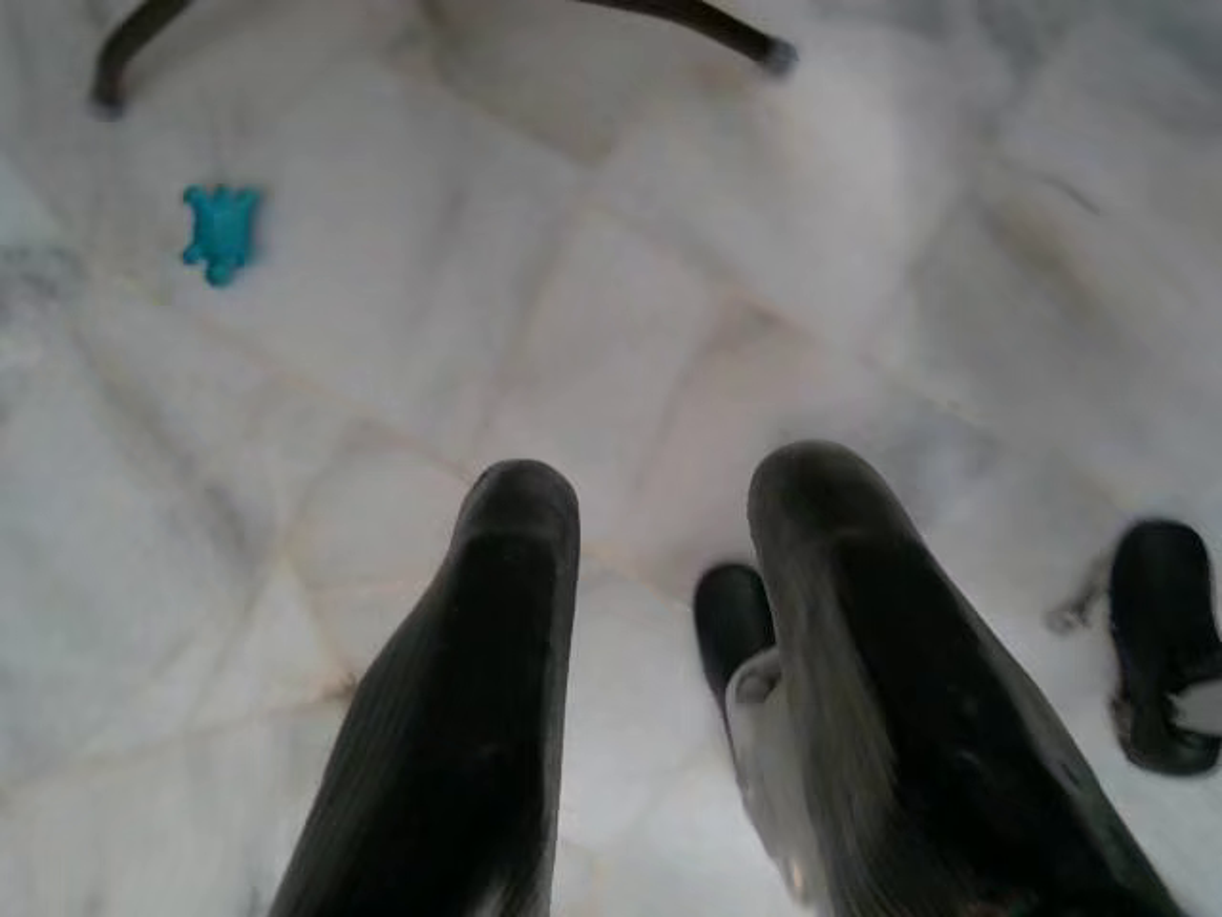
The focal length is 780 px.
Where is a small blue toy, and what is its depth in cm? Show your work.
Position in the image: (222, 239)
Edge pixels: (222, 186), (222, 285)
Apparent size = 285 - 186 = 99 px
True size ≈ 9.2 cm
Distance = focal length × true size / apparent size = 780 × 9.2 / 99 = 72.5 cm
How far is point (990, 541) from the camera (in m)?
0.619
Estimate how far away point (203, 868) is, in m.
0.697
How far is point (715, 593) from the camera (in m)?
0.628
